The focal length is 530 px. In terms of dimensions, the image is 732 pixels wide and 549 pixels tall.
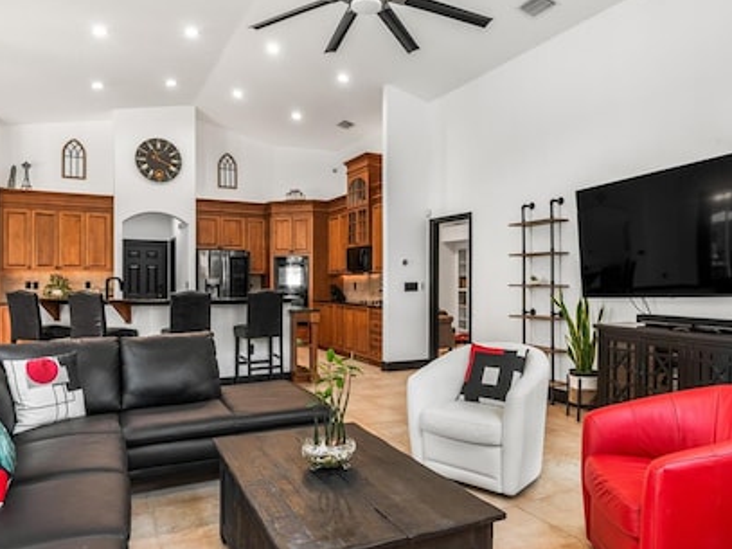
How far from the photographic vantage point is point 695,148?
426 cm

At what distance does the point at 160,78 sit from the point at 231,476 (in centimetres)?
612

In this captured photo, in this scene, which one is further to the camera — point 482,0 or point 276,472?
point 482,0

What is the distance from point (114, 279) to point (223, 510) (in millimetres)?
6440

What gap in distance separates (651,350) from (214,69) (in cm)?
592

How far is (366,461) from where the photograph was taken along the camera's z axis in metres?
2.21

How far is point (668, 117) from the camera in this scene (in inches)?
176

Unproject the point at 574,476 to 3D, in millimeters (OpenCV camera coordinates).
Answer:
(1319, 1274, 3312)

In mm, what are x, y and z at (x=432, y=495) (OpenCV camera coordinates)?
(235, 779, 1854)

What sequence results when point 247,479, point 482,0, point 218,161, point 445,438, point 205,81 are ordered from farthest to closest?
point 218,161, point 205,81, point 482,0, point 445,438, point 247,479

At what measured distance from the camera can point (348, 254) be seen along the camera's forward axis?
8.87 metres

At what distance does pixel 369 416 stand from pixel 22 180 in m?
6.66

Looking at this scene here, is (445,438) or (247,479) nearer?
(247,479)

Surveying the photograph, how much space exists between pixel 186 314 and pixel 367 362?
3229mm

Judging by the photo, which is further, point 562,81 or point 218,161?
point 218,161

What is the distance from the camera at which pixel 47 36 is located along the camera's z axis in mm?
5577

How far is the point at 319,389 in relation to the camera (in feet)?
6.76

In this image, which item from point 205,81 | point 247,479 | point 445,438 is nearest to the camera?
point 247,479

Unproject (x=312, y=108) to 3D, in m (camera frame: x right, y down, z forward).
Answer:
(-0.80, -2.46, 8.07)

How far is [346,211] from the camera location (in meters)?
8.88

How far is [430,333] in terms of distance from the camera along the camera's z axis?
762 cm

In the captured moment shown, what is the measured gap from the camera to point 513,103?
6.12m

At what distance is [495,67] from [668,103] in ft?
7.80
